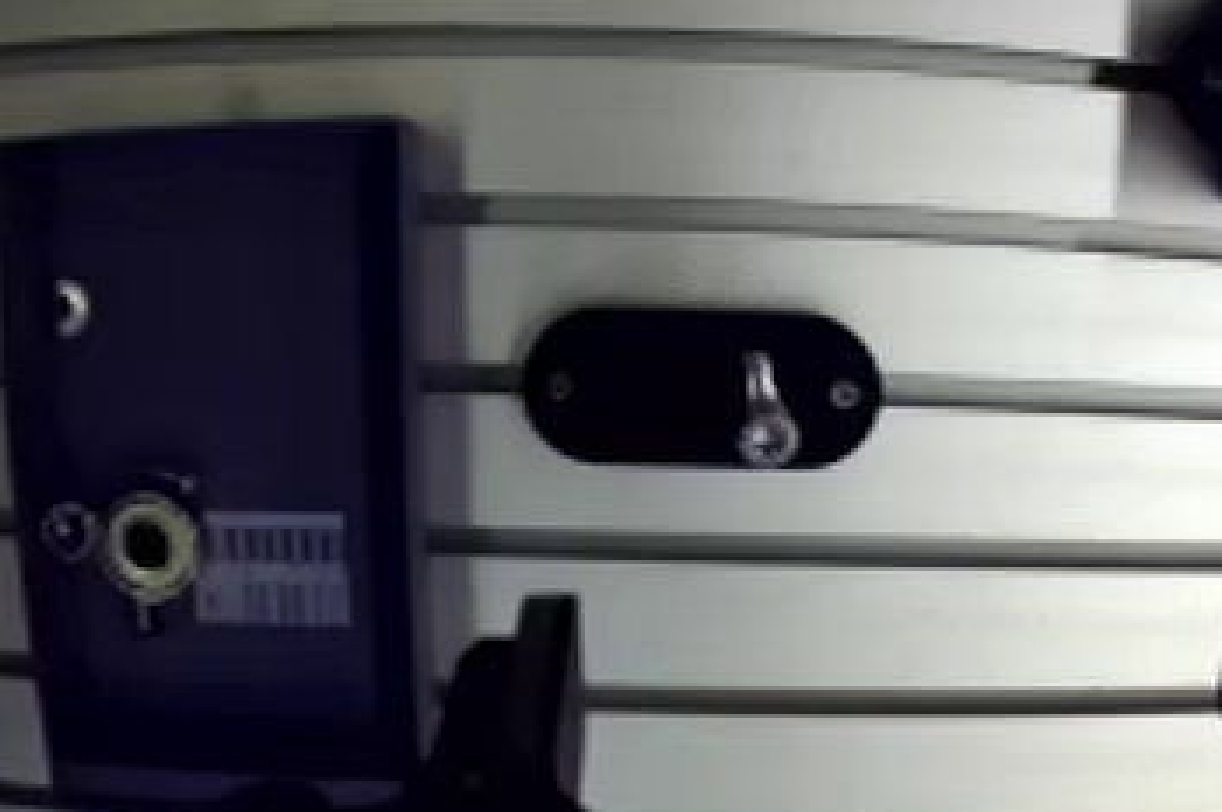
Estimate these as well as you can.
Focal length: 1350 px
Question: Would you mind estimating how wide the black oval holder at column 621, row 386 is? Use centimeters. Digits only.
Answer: 4.6

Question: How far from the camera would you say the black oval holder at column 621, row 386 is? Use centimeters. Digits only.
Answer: 38.7

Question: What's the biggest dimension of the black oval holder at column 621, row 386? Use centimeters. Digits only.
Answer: 10.6

